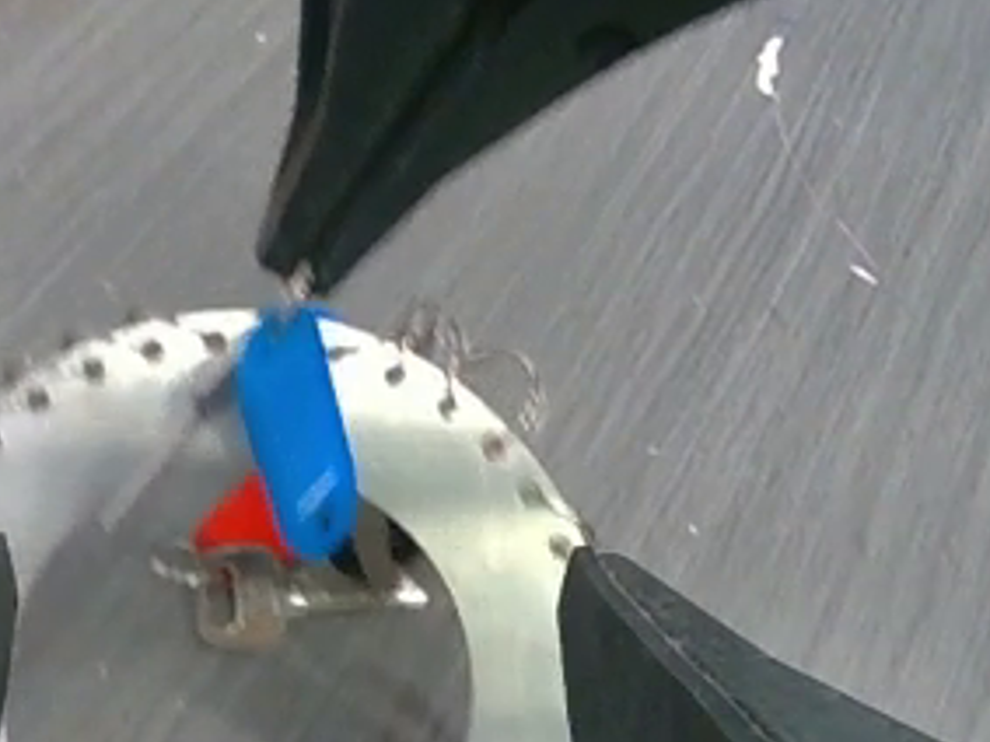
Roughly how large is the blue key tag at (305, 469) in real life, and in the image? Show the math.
Physical span ≈ 4.5 cm
Endpoints: (267, 311), (327, 559)
Span in the image = √((327 − 267)² + (559 − 311)²) = 255 px
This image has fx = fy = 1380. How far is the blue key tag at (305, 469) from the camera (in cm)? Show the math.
Depth = focal length × physical span / span in the image = 1380 × 4.5 / 255 = 24.4 cm
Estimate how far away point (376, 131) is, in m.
0.20
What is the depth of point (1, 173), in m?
0.39
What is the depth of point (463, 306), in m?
0.37
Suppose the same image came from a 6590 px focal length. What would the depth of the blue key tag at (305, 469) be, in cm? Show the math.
Depth = focal length × physical span / span in the image = 6590 × 4.5 / 255 = 116.3 cm
